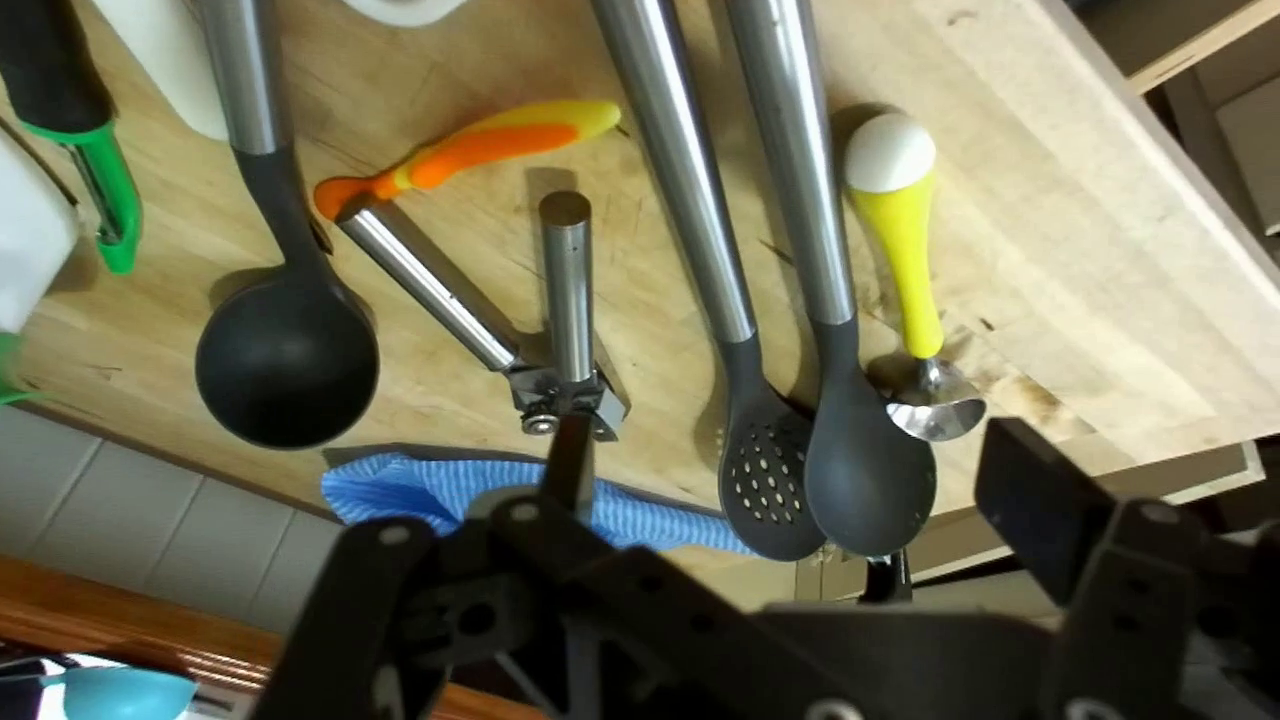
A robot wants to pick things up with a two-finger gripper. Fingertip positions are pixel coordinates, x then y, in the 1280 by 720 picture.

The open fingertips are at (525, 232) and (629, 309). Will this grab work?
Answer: Yes

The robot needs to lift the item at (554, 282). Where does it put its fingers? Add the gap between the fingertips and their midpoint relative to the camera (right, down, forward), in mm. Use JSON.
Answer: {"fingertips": [[534, 268], [629, 296]], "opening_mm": 43, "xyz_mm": [-27, -35, 317]}

